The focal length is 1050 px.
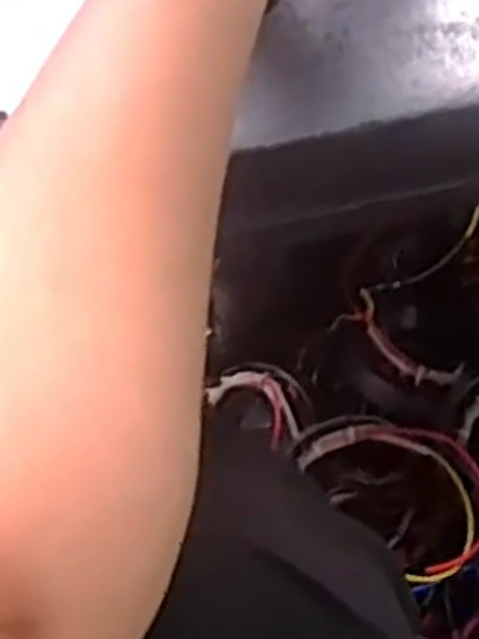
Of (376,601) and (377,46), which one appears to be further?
(377,46)

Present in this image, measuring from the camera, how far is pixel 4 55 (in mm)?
518

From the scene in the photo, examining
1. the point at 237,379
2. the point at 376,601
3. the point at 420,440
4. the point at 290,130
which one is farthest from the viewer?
the point at 237,379

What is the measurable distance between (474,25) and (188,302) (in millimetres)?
232

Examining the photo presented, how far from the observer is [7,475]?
26.8cm

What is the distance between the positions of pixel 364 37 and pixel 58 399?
267 mm

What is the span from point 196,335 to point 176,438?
0.04 metres

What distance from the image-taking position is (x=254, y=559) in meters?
0.35

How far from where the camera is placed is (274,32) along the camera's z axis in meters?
0.49

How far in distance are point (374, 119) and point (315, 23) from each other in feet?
0.17

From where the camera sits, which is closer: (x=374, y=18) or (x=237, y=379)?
(x=374, y=18)

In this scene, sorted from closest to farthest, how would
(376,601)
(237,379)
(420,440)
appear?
(376,601)
(420,440)
(237,379)

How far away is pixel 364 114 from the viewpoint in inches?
18.57

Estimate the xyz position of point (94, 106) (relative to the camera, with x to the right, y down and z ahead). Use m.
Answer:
(-0.043, -0.064, 0.328)

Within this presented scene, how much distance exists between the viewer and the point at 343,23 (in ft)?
1.59

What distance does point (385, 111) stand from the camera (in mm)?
472

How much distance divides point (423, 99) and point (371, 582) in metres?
0.21

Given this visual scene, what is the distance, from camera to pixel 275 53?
0.48m

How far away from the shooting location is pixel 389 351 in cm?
71.4

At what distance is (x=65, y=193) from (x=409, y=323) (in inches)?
20.01

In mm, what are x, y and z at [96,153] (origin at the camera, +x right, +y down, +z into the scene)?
(-42, -49, 319)

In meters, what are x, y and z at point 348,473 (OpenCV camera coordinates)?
(0.082, 0.116, 0.778)

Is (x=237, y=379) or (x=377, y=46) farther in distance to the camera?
(x=237, y=379)
